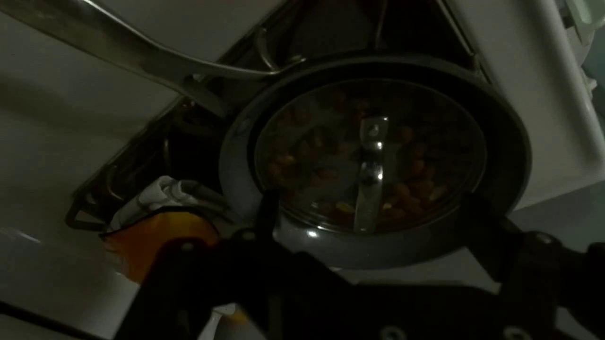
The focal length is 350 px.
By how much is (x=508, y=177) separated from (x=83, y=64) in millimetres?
331

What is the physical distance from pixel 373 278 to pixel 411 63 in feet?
1.048

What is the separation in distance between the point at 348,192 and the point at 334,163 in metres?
0.033

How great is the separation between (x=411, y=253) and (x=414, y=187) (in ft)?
0.203

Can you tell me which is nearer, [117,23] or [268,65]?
[117,23]

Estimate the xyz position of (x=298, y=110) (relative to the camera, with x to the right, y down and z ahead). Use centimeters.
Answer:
(-0.4, -4.1, 23.2)

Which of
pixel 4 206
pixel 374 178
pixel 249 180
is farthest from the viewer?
pixel 4 206

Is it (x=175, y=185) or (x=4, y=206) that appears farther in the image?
(x=4, y=206)

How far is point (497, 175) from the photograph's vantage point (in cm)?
23.6

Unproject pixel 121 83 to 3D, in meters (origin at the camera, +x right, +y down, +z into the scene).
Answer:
(-0.154, -0.074, 0.292)

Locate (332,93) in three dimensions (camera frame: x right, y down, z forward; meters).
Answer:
(0.017, -0.050, 0.220)

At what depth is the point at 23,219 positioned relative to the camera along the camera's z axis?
1.438 ft

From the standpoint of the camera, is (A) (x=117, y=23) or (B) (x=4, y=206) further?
(B) (x=4, y=206)

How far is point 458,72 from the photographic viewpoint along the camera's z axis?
17.4 centimetres

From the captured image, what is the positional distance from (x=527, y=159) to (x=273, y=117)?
0.158 m

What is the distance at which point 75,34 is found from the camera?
0.483 feet

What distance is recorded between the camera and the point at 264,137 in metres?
0.244

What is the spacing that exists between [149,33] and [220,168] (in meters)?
0.120

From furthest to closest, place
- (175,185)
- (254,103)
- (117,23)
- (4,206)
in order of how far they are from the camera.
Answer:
1. (4,206)
2. (175,185)
3. (254,103)
4. (117,23)

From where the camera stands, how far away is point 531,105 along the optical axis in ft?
0.875

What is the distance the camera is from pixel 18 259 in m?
0.429

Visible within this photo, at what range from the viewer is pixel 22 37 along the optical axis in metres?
0.270

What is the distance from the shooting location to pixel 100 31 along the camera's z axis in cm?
14.8
